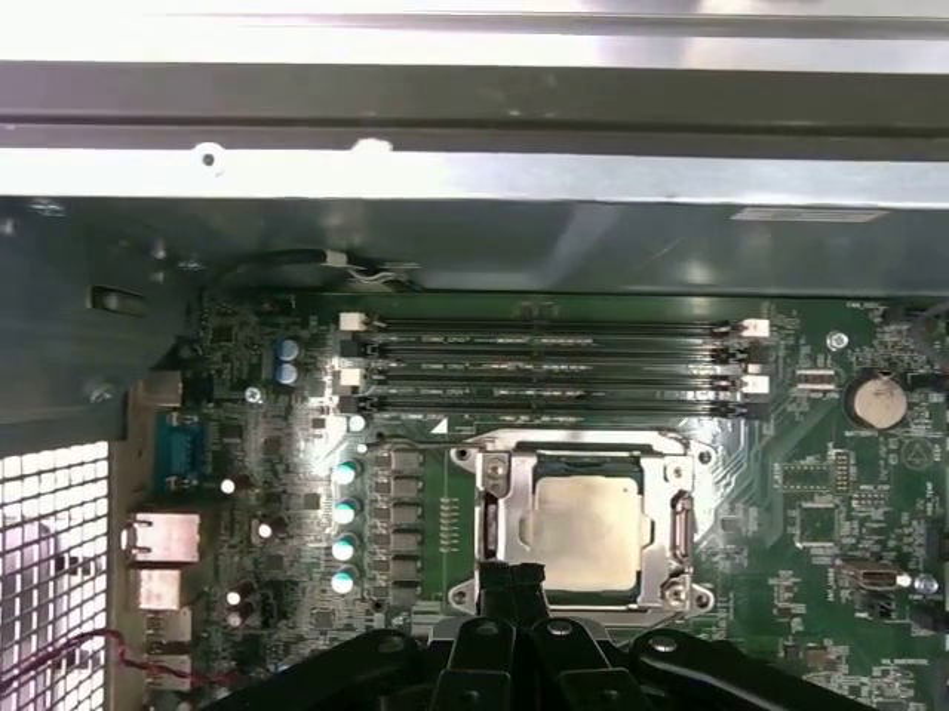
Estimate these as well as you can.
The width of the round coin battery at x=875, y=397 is 1 inch.
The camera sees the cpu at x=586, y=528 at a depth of 9 inches.
